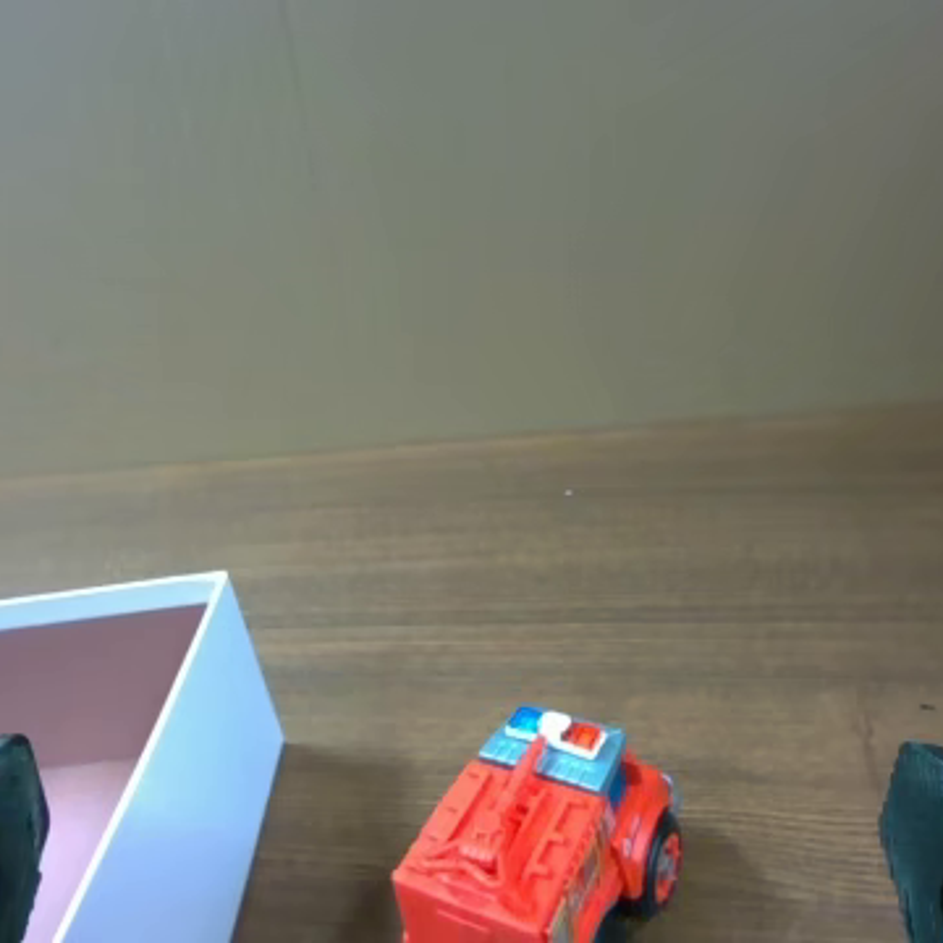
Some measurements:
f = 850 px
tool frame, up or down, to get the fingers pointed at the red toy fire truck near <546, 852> down
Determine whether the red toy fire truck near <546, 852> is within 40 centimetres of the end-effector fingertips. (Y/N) Y
